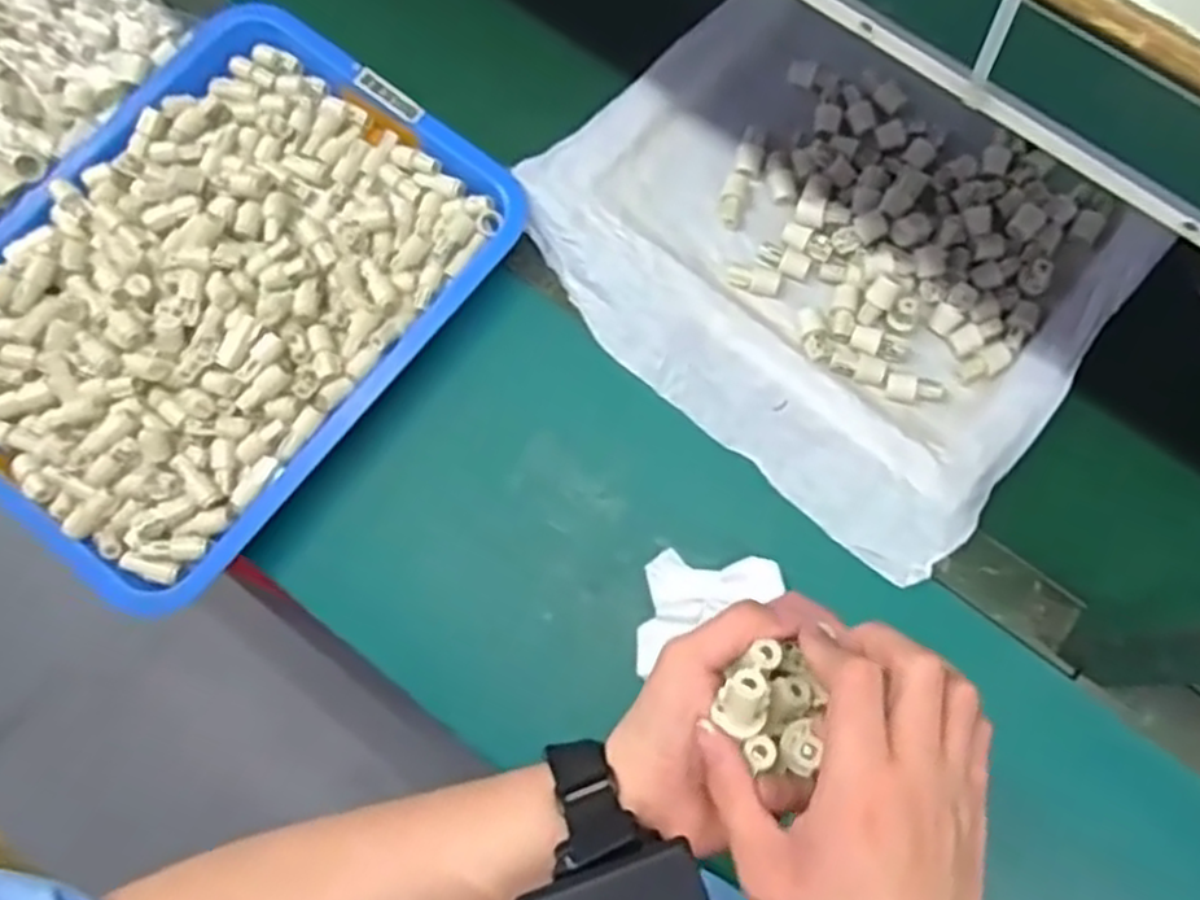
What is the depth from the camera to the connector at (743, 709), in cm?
38.2
